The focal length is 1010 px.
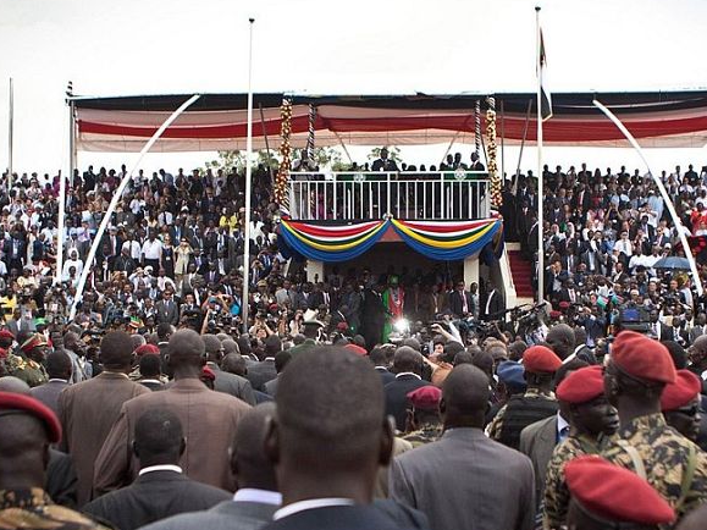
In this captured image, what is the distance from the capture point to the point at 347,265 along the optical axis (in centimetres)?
2485

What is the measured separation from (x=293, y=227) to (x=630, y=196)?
9.90 metres

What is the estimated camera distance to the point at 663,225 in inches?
972

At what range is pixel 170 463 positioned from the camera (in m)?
4.00

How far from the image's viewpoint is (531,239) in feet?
81.4

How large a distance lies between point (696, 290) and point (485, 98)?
6597 millimetres

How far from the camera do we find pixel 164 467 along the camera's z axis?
156 inches

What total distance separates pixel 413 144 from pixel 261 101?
5275 millimetres

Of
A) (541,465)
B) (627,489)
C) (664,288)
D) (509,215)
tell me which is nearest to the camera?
(627,489)

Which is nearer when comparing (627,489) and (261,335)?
(627,489)

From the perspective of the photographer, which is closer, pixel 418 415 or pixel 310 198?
pixel 418 415

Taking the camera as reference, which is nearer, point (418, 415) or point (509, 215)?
point (418, 415)

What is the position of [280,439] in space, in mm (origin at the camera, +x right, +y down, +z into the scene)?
(-151, 360, 2096)

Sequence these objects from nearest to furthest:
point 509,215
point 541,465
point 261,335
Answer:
point 541,465 < point 261,335 < point 509,215

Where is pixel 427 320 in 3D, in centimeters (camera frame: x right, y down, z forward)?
(165, 123, 2232)

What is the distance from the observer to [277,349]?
10266 mm

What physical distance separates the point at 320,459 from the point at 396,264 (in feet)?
74.8

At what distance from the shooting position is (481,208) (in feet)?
75.0

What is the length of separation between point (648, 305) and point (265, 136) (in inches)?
465

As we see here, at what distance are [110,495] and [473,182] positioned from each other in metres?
19.6

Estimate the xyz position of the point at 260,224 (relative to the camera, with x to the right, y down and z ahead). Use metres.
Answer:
(-2.46, -1.08, 27.17)

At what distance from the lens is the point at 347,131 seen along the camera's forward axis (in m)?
26.5

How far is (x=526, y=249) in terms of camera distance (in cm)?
2552
